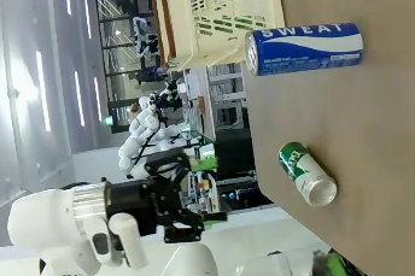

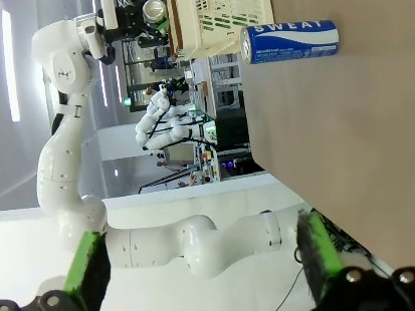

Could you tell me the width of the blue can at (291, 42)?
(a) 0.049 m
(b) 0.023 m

(a) 0.049 m

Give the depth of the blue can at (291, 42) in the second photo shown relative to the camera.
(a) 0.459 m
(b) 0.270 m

(a) 0.459 m

